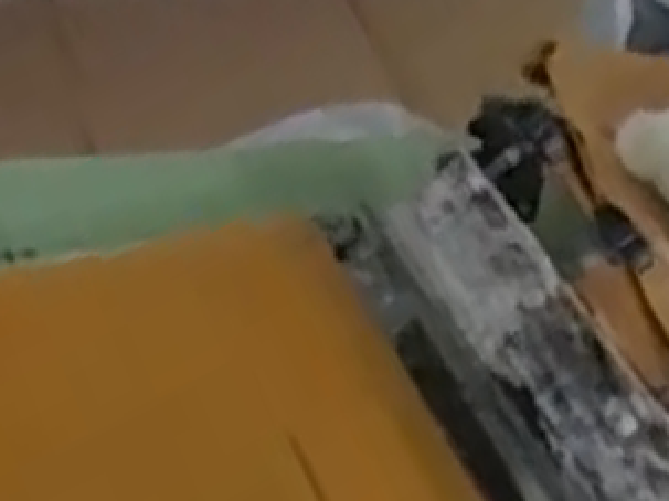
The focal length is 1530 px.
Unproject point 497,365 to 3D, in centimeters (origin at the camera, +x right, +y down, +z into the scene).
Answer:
(7.7, 5.4, 74.0)

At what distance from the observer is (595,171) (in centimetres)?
84.3

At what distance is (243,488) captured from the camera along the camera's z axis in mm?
716

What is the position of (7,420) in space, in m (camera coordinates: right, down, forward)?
(-0.153, 0.080, 0.713)

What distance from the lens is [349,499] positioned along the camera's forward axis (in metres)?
0.732

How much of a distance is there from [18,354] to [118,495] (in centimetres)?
9.3

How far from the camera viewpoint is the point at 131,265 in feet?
2.619

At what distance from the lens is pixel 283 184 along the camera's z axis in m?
0.984

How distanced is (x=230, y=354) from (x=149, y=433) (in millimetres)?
68

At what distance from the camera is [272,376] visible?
0.767 m

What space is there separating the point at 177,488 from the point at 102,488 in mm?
35

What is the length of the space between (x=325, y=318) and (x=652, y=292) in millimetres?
168

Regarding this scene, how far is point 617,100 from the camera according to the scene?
97.2cm

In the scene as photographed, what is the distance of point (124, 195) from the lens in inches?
37.38

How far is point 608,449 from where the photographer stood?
685 mm

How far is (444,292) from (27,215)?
28.0 cm

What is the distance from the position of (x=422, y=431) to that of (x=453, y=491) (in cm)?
3.8

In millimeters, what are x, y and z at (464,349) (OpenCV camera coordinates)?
(63, 48, 757)
